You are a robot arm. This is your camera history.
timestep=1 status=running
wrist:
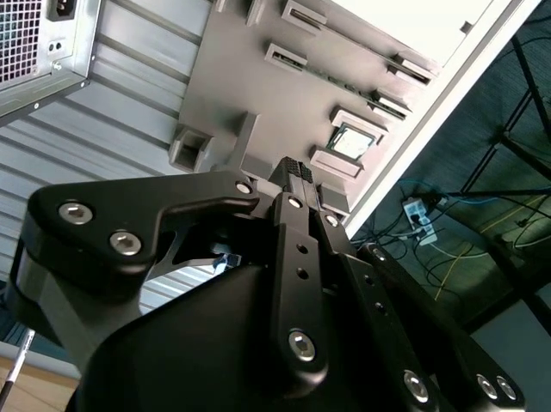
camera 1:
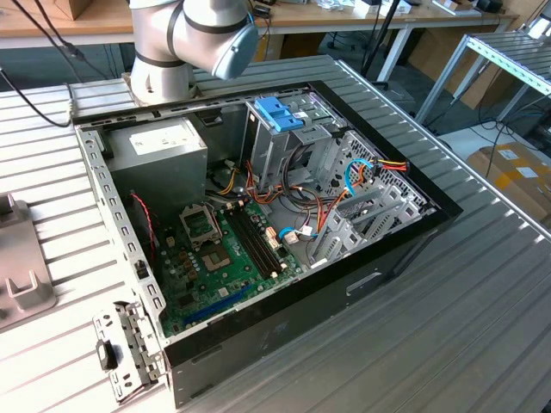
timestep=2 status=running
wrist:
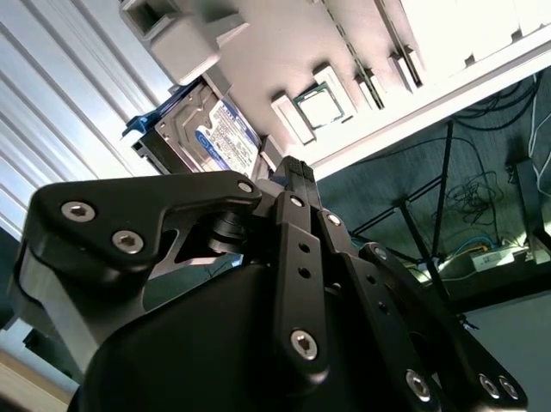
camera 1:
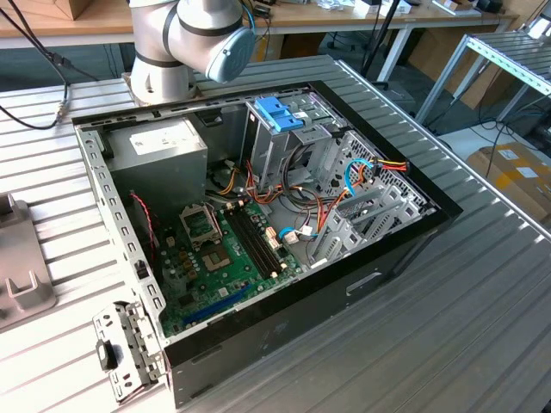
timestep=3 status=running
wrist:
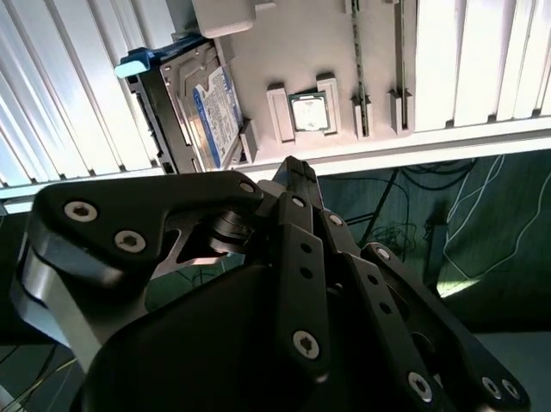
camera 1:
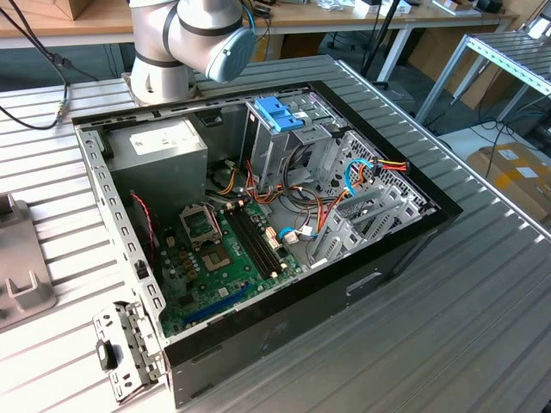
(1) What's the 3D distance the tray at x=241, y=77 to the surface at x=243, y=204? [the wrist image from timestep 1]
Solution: 25.5 centimeters
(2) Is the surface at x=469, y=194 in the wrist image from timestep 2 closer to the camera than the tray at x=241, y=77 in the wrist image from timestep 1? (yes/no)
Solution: no
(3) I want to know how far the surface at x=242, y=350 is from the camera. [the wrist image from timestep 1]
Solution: 6.7 centimeters
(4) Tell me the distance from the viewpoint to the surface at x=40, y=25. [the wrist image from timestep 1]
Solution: 26.0 centimeters
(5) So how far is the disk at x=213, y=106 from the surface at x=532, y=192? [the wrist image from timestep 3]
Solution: 145.6 centimeters
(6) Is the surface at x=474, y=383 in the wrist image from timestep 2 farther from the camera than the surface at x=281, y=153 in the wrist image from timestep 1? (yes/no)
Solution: no
